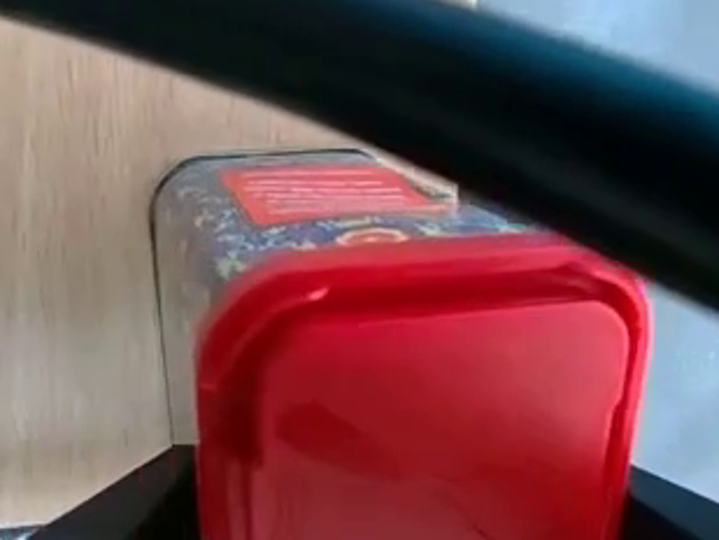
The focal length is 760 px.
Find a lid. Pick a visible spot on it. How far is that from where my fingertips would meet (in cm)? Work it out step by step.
Where the fingertips would meet: at (388, 476), depth ≈ 10.9 cm
Lid: at (424, 366), depth ≈ 7.0 cm
Ahead = object depth − fingertip depth = 7.0 − 10.9 = -3.9 cm
Right of the fingertips ≈ 0.0 cm
Down from the fingertips ≈ -1.7 cm
Total distance = √(ahead² + right² + down²) = √((-3.9)² + 0.0² + (-1.7)²) = 4.3 cm
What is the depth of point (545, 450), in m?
0.08
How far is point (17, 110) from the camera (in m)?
0.13
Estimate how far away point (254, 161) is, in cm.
13.6
